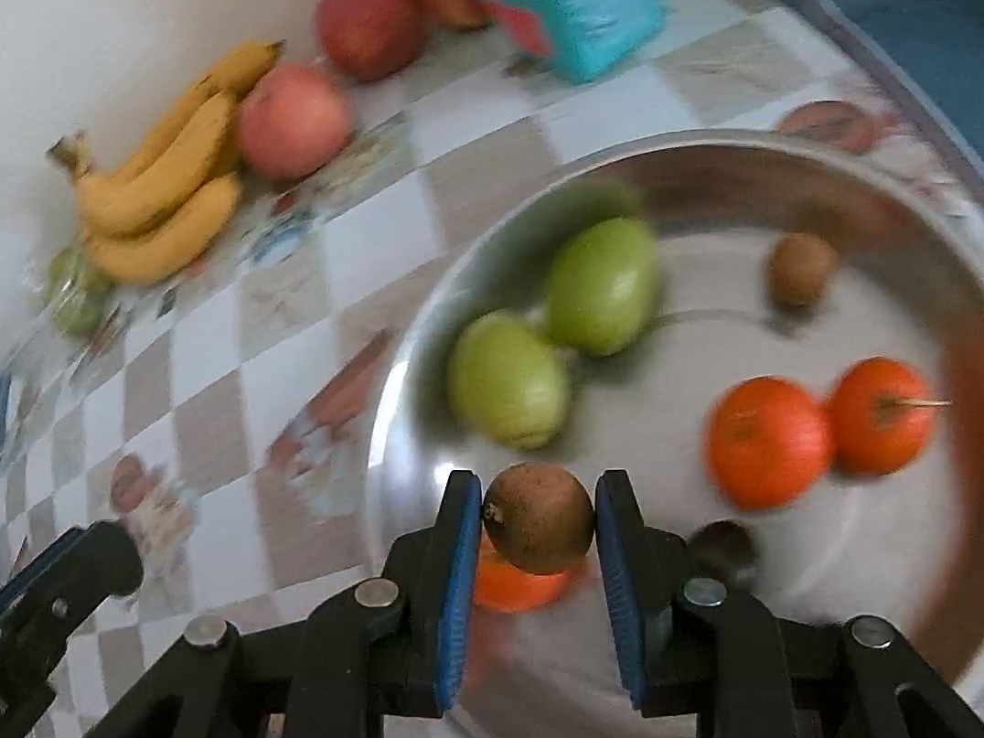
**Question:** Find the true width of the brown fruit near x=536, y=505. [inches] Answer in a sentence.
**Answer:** That'd be about 0.9 inches.

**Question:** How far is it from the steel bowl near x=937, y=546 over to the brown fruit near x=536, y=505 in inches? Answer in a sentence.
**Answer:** I'd say 5.4 inches.

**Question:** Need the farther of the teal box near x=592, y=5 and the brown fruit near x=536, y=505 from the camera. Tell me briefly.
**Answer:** The teal box, I'd say.

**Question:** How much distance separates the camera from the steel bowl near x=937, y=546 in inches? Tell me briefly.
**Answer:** 5.4 inches or so.

